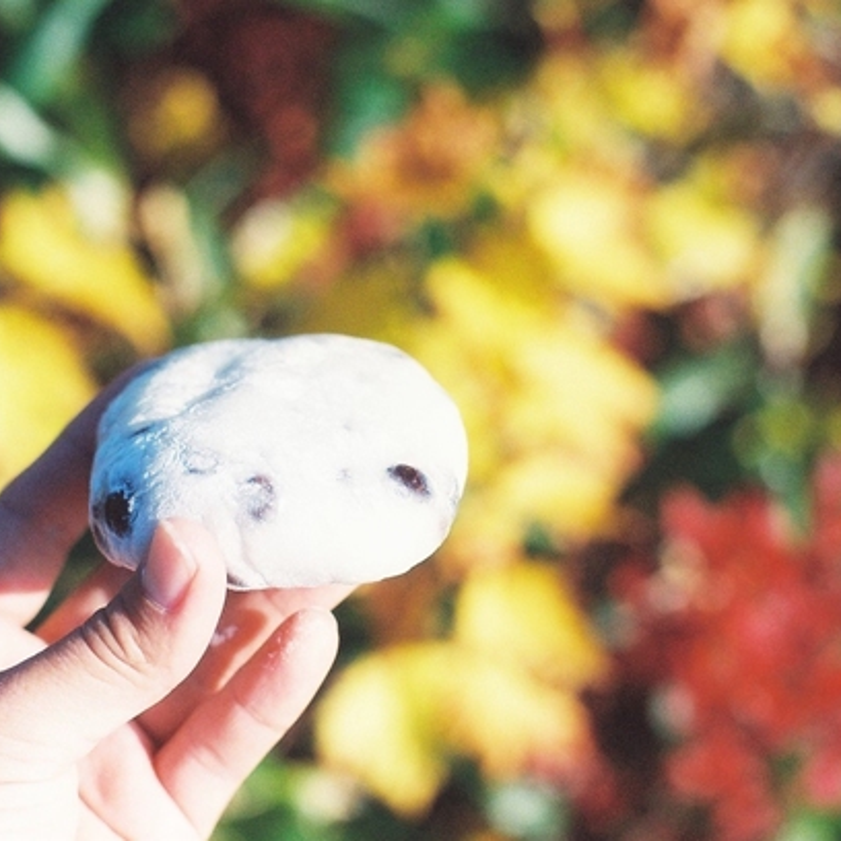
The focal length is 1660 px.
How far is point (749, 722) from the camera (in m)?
0.490
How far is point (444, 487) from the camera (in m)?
0.338
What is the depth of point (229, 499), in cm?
32.0
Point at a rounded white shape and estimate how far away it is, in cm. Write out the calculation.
Position in the image: (283, 458)
Opposite edges: (97, 458), (464, 462)
Size in the image = sqrt((464 - 97)^2 + (462 - 458)^2) = 367 px
Physical size ≈ 7.3 cm
Depth = focal length * physical size / size in the image = 1660 * 7.3 / 367 = 33.0 cm
